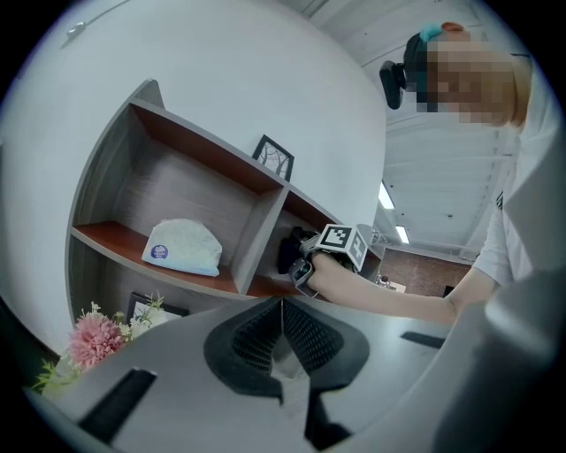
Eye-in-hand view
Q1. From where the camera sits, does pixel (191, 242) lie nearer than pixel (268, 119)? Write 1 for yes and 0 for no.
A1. 1

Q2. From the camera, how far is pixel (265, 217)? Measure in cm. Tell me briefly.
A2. Looks like 24.6 cm.

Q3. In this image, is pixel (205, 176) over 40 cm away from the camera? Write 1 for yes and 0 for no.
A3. 0

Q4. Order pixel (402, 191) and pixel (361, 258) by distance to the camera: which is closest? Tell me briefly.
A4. Pixel (361, 258) is nearer the lens.

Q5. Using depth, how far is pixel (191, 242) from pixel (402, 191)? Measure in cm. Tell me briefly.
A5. Around 285.8 cm.

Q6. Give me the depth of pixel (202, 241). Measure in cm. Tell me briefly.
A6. It's roughly 21.0 cm from the lens.

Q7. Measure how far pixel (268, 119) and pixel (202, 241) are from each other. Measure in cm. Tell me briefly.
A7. About 37.0 cm, straight-line.

